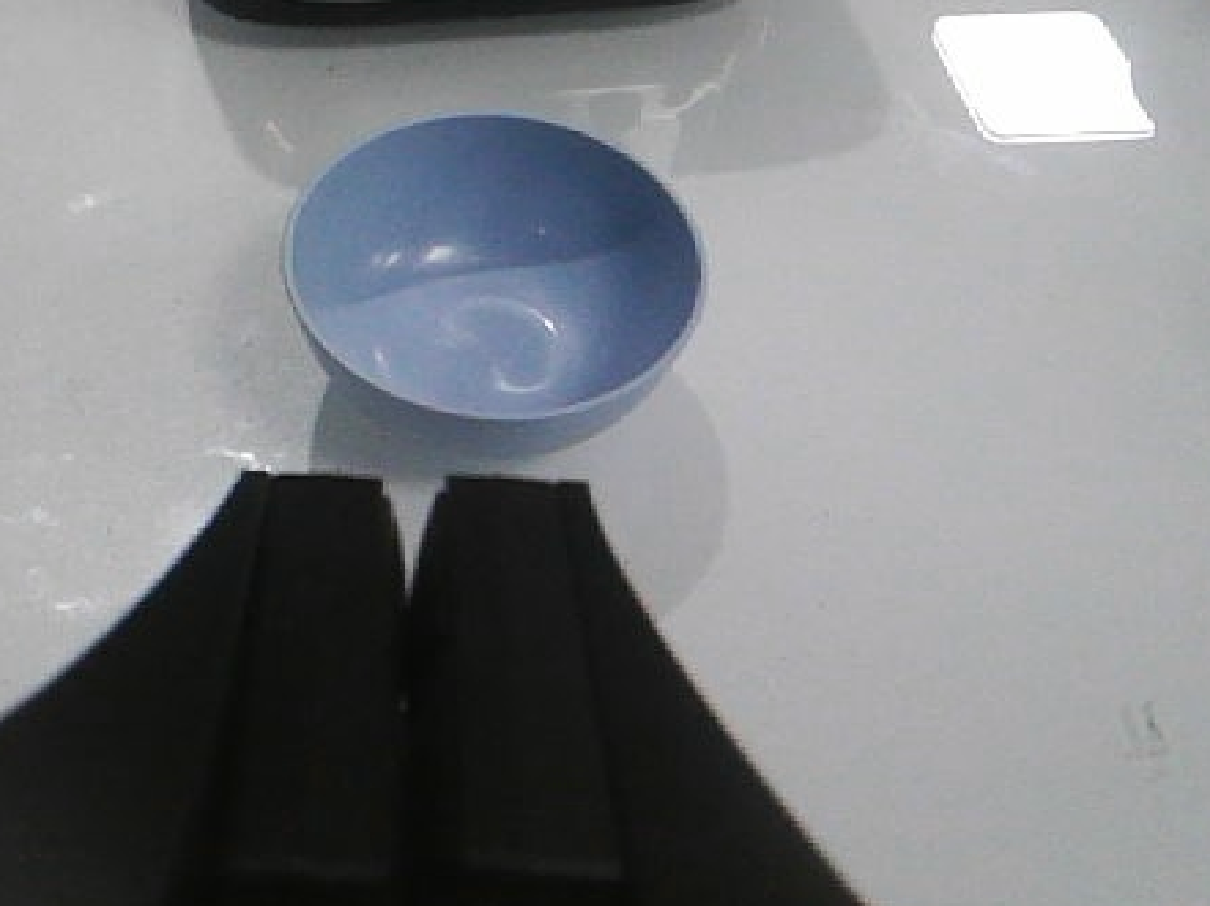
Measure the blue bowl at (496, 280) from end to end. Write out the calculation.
Physical size ≈ 13.1 cm
Endpoints: (286, 247), (697, 315)
Apparent size = √((697 - 286)² + (315 - 247)²) = 417 px
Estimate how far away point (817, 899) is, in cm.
7.0
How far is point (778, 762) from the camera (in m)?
0.38
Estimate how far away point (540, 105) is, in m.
0.57
